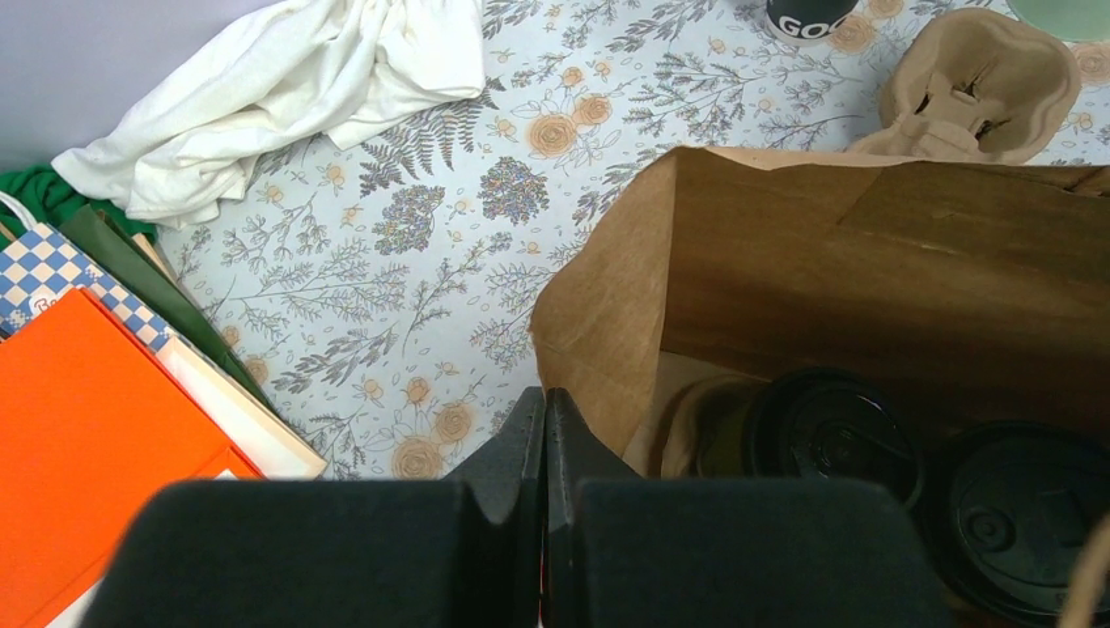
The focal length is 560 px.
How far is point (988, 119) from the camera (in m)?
0.410
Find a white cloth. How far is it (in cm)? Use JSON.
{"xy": [333, 66], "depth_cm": 45.4}
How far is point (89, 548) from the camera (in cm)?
40.5
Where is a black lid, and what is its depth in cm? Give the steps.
Location: (826, 432)
Opposite edges: (751, 413), (918, 447)
Apparent span = sqrt((918 - 751)^2 + (447 - 413)^2) = 170 px
Real span ≈ 7.7 cm
Distance from the camera = focal length * real span / apparent span = 560 * 7.7 / 170 = 25.4 cm
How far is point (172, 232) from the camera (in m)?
0.497
